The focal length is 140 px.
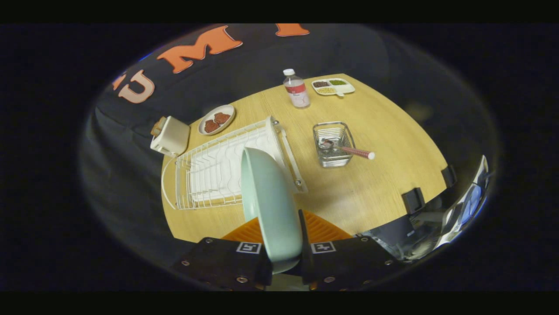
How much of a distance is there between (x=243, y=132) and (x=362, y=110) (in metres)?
0.396

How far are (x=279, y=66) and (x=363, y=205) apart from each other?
0.650m

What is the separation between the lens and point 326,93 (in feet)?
1.385

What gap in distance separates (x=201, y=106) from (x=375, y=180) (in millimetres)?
793

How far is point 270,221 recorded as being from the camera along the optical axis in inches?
3.26

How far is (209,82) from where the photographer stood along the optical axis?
47.2 centimetres

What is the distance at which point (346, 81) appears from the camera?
1.393 feet

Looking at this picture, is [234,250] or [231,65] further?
[231,65]

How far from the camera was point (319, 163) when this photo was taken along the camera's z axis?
34.9 centimetres

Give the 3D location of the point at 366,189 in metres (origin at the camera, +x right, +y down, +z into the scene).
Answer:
(0.196, 0.070, 0.292)

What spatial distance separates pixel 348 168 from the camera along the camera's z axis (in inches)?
12.77

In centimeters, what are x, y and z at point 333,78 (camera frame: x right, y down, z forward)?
(20.1, -38.2, 44.8)

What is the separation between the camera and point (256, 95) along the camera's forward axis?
0.542 metres

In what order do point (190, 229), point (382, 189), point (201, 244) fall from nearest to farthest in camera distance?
point (201, 244), point (382, 189), point (190, 229)

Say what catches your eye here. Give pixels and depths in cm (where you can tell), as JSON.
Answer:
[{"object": "toaster", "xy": [170, 136], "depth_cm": 46.5}, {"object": "small dish", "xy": [216, 119], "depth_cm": 53.3}, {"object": "plate", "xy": [270, 205], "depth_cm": 8.9}, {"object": "wooden desk", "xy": [371, 183], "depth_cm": 29.2}, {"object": "basket", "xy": [334, 144]}, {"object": "orange ribbed mat", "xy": [319, 227], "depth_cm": 10.1}]

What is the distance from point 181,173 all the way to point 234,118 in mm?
345

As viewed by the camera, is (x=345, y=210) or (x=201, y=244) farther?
(x=345, y=210)

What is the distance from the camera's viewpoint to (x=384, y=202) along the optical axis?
10.34 inches
